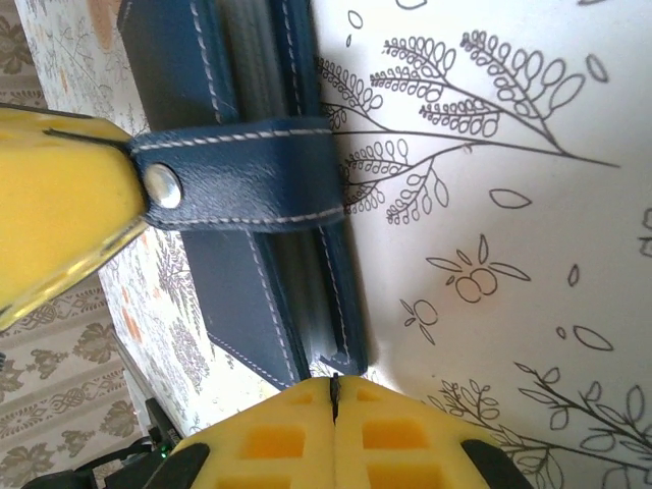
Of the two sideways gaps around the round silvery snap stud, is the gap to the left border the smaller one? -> yes
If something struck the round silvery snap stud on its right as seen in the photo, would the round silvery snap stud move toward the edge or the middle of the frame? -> the edge
